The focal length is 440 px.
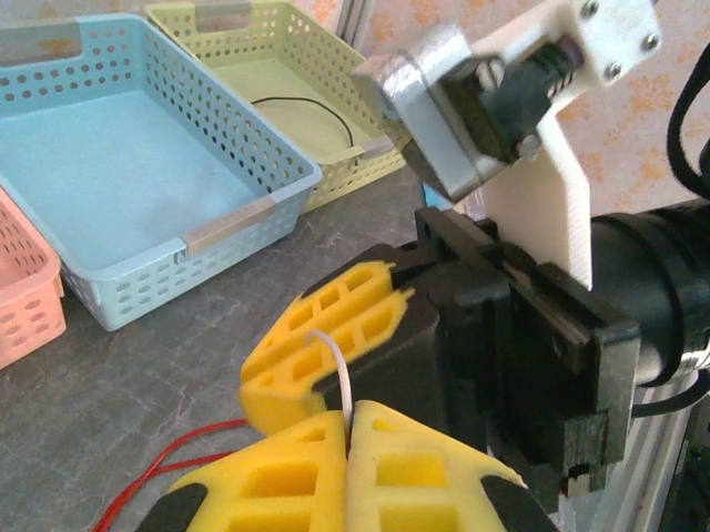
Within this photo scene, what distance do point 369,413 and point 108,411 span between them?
0.900 ft

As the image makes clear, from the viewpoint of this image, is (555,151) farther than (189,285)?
No

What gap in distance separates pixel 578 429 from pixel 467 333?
3.4cm

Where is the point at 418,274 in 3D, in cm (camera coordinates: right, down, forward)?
(2.3, 0.2, 14.3)

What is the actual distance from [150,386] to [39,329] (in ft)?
0.264

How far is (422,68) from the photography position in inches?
3.88

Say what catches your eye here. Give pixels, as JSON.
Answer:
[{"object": "white cable", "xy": [340, 371]}, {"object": "black cable", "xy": [297, 99]}]

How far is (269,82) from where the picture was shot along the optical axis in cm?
59.6

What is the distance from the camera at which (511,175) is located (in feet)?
0.413

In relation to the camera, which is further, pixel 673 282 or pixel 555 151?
pixel 673 282

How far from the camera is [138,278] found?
0.294 metres

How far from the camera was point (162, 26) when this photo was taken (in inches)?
18.11

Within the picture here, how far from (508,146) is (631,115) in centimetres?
62.0

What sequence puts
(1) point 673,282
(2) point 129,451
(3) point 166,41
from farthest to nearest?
(3) point 166,41 > (2) point 129,451 > (1) point 673,282

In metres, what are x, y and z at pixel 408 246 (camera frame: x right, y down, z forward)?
(0.022, -0.008, 0.161)

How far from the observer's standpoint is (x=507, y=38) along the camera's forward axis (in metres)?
0.095

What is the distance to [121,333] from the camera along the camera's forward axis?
327 millimetres

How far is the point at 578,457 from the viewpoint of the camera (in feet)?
0.349
